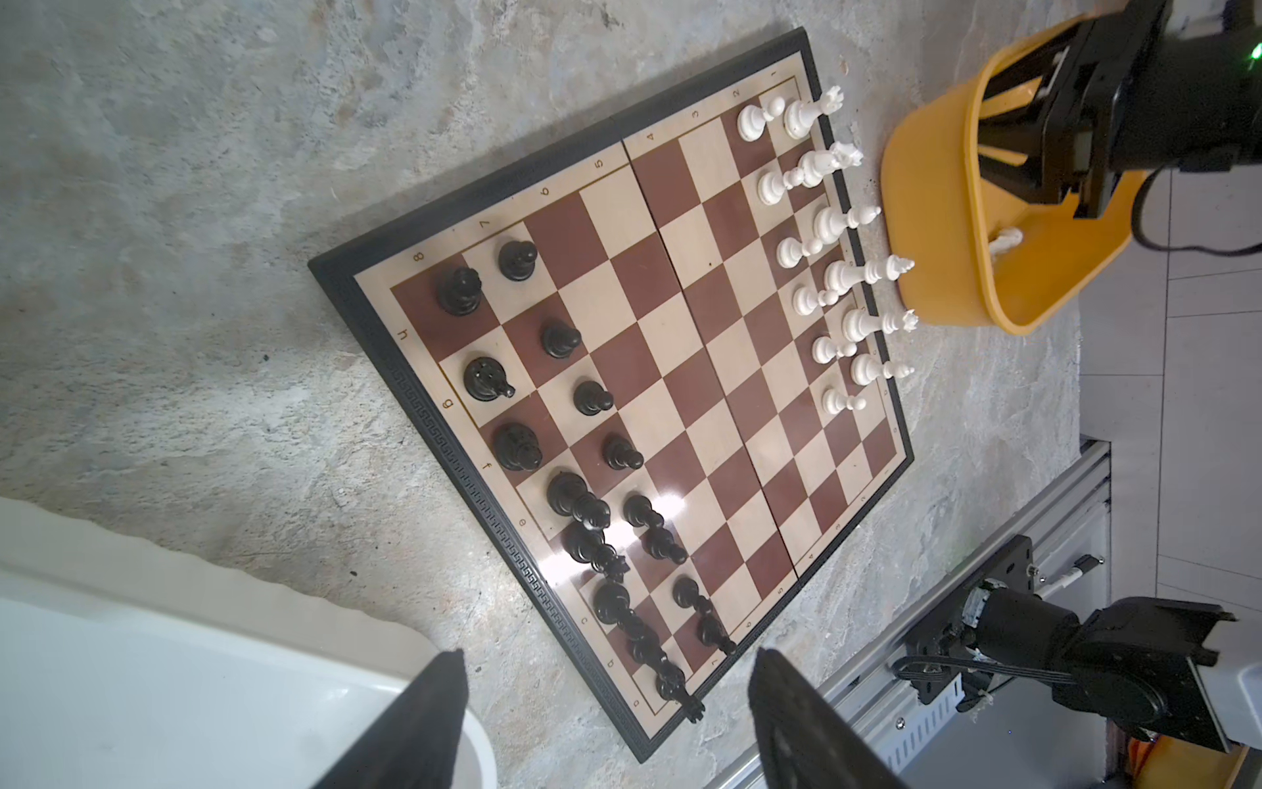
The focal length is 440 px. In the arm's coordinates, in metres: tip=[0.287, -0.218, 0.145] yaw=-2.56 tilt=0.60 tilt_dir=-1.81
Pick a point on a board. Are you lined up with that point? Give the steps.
Board: at (646, 220)
Going straight down, the gripper lands at: (487, 521)
Error right in the image ≈ 0.080 m
Error up in the image ≈ 0.135 m
Image right, in the arm's axes = (cos(yaw), sin(yaw)) = (cos(-2.56), sin(-2.56)) = (-0.836, -0.549)
Image up, in the arm's axes = (-sin(yaw), cos(yaw)) = (0.549, -0.836)
Move = error right × image right + error up × image up = 0.080 × (-0.836, -0.549) + 0.135 × (0.549, -0.836) = (0.007, -0.157) m
New position = tip + move = (0.287, -0.218) + (0.007, -0.157) = (0.294, -0.375) m
Distance to move = √(0.007² + (-0.157)²) = 0.157 m
Lined up (within 0.02 m)? 0.157 ≥ 0.02, so no
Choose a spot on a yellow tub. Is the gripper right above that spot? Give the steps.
Yellow tub: at (948, 212)
Going straight down, the gripper lands at: (487, 521)
Error right in the image ≈ 0.286 m
Error up in the image ≈ 0.162 m
Image right, in the arm's axes = (cos(yaw), sin(yaw)) = (cos(-2.56), sin(-2.56)) = (-0.836, -0.549)
Image up, in the arm's axes = (-sin(yaw), cos(yaw)) = (0.549, -0.836)
Move = error right × image right + error up × image up = 0.286 × (-0.836, -0.549) + 0.162 × (0.549, -0.836) = (-0.150, -0.292) m
New position = tip + move = (0.287, -0.218) + (-0.150, -0.292) = (0.137, -0.510) m
Distance to move = √((-0.150)² + (-0.292)²) = 0.328 m
Lined up (within 0.02 m)? 0.328 ≥ 0.02, so no
